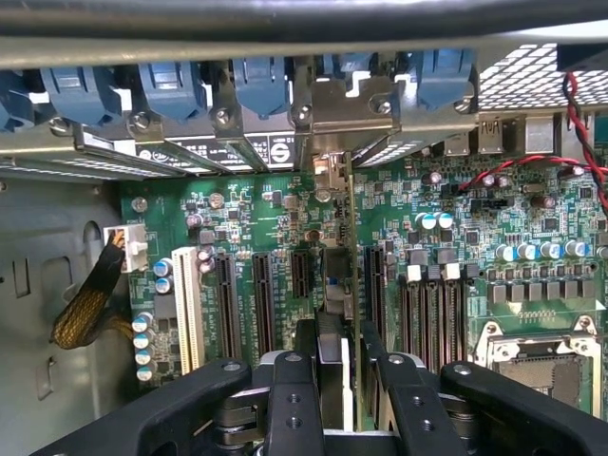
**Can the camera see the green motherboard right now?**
Yes.

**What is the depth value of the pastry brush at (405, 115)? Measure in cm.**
No pastry brush visible.

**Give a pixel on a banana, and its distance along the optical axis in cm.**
Can't see any banana.

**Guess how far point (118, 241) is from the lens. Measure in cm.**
17.7 centimetres.

